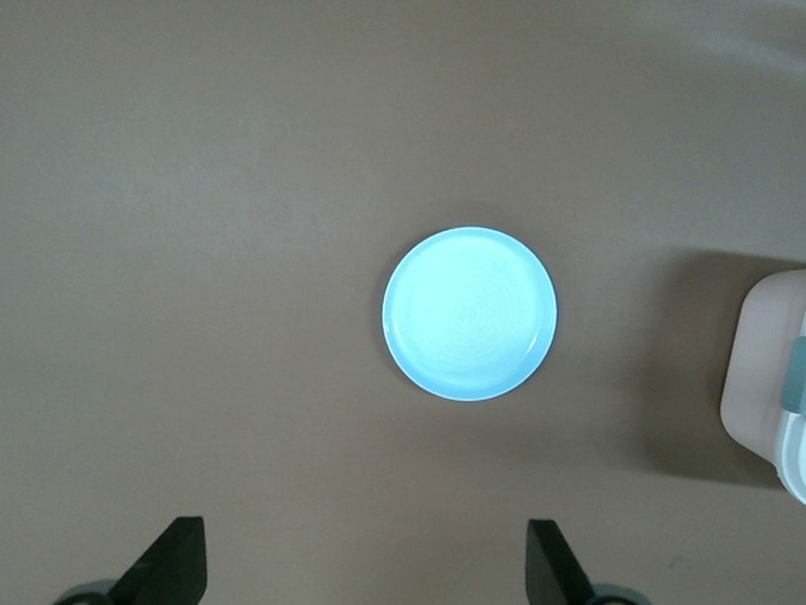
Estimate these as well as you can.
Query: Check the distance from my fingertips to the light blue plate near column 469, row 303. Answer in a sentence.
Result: Measured from the fingertips, the light blue plate is 44.6 cm away.
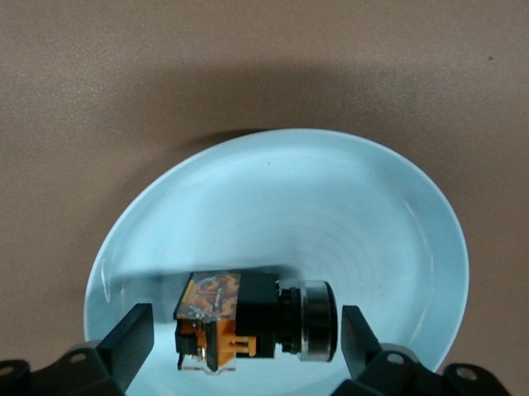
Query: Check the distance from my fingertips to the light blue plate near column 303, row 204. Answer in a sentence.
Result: Measured from the fingertips, the light blue plate is 6.9 cm away.
